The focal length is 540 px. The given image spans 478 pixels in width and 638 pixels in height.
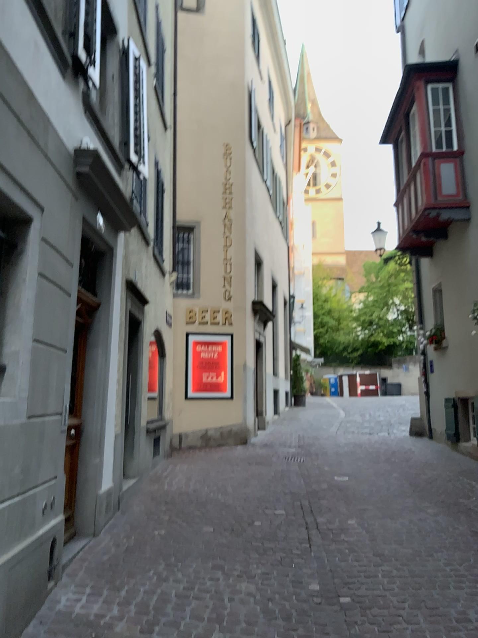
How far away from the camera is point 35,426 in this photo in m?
3.12

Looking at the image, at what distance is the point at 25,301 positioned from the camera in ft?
9.59

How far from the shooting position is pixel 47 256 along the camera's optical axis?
10.7ft

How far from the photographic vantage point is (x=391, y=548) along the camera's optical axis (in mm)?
4484

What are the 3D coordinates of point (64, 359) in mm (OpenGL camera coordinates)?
(-1213, -288, -3709)

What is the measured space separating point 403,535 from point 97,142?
4257mm

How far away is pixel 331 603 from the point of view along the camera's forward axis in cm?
350

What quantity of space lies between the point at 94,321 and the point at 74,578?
81.3 inches

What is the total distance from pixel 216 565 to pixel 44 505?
1.41 meters

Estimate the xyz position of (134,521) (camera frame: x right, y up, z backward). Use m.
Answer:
(-0.96, -1.85, -4.86)

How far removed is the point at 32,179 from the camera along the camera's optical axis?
2959 mm

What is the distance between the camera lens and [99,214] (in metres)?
4.39

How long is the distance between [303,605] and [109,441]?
2299 mm

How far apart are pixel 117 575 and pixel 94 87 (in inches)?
142

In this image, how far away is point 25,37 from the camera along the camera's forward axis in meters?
2.85

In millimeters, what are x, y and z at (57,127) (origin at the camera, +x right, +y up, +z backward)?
(-1164, 1209, -3412)

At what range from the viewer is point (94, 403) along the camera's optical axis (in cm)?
470
